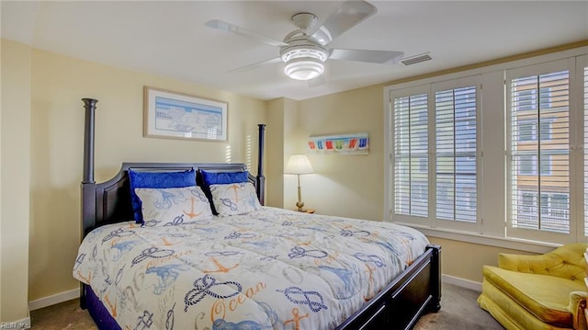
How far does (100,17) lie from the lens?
1985 millimetres

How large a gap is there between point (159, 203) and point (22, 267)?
1.09m

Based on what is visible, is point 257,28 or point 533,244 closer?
point 257,28

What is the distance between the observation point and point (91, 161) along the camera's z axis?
2.57 metres

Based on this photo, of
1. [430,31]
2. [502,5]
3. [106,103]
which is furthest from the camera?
[106,103]

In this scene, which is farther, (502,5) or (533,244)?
(533,244)

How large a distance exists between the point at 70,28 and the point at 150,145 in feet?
4.43

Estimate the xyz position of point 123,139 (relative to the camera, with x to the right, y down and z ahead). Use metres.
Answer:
(-1.83, -0.28, 3.05)

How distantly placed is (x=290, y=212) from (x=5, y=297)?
2420 mm

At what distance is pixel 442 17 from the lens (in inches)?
79.2

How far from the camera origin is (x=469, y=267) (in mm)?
2984

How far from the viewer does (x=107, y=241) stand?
205cm

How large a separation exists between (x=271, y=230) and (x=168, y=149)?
6.10 ft

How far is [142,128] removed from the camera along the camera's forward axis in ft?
10.5

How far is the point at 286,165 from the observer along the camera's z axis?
14.1 feet

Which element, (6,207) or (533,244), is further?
(533,244)

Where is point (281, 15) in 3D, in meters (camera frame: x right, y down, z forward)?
(-0.09, -1.04, 1.97)

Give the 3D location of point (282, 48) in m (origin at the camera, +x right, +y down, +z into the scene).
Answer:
(-0.08, -0.81, 1.97)

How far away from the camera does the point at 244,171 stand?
12.3 ft

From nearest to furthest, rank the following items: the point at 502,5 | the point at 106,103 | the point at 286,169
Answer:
the point at 502,5, the point at 106,103, the point at 286,169

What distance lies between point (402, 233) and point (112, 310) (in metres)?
2.00

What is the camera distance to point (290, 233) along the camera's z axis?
2164mm

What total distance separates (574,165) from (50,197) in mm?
4629
